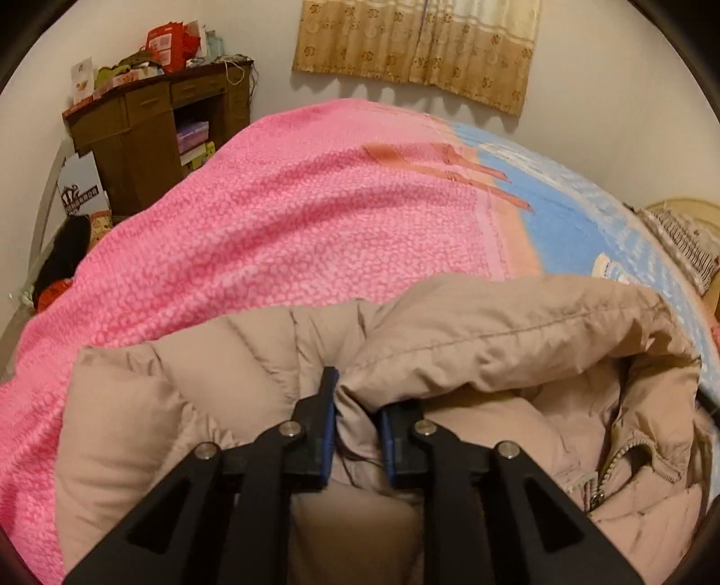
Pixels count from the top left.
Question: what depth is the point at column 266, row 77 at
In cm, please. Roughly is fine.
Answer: Roughly 130 cm from the viewpoint.

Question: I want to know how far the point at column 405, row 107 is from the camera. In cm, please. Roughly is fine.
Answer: About 137 cm from the camera.

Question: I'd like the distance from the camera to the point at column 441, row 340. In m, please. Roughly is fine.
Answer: 0.09 m or so.

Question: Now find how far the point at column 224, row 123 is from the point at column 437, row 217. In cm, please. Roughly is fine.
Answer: ~167 cm

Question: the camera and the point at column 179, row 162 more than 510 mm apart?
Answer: Yep.

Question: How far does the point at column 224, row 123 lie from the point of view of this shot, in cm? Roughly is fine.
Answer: It's about 126 cm away.

